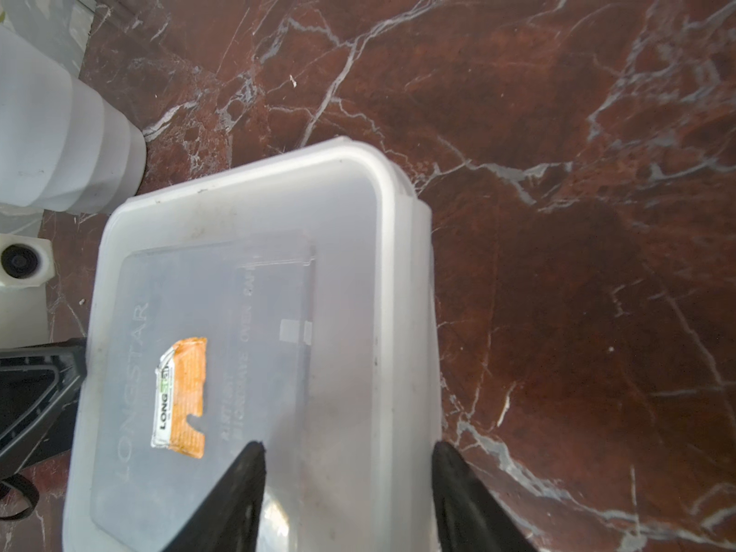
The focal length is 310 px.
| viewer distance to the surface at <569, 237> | 14.6 centimetres |
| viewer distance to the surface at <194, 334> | 13.3 centimetres |
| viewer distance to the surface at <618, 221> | 13.9 centimetres |
